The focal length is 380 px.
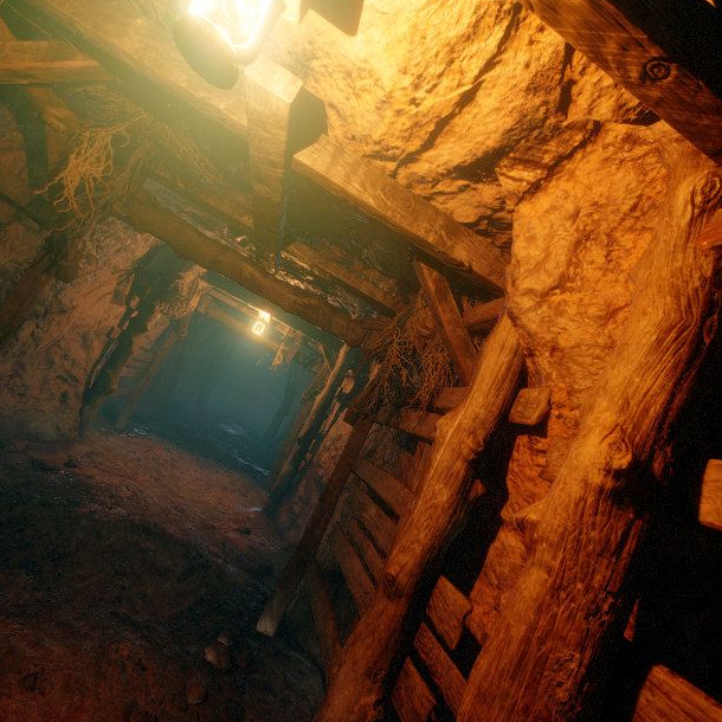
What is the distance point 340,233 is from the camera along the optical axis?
4.44 meters

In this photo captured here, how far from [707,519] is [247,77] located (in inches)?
111

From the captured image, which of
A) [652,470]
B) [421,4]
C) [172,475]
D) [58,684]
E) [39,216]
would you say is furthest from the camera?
[172,475]

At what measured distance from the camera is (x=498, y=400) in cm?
244

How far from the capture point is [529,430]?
2392mm

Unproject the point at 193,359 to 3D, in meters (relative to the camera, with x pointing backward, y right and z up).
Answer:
(-17.32, -7.69, 0.08)

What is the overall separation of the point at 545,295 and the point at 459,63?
4.39 ft

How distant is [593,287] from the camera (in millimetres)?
2193

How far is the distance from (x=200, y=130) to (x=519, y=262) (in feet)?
10.0

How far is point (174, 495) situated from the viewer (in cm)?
729

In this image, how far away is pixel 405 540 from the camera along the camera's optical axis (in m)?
2.34

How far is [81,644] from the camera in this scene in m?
3.11

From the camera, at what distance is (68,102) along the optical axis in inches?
165

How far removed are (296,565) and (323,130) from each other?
4.60 metres

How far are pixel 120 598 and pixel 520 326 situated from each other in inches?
186

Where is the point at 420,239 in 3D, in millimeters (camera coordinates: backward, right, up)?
(-2860, 447, 912)

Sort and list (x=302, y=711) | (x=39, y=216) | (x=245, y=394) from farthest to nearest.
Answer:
(x=245, y=394) → (x=39, y=216) → (x=302, y=711)

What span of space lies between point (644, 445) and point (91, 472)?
738 cm

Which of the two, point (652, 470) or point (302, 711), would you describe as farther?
point (302, 711)

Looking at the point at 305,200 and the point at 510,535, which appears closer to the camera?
the point at 510,535

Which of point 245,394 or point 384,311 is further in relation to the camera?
point 245,394

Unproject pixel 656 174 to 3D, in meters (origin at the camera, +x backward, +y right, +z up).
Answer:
(-1.93, 1.49, 0.94)

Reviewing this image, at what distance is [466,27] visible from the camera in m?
1.79
